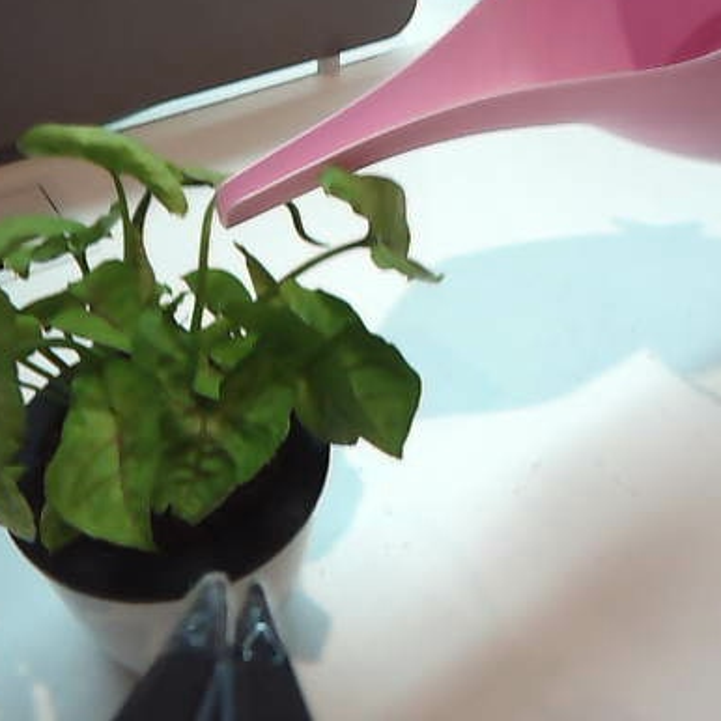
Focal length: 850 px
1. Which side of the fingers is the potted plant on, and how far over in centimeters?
4.4 cm to the left
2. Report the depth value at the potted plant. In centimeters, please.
25.2 cm
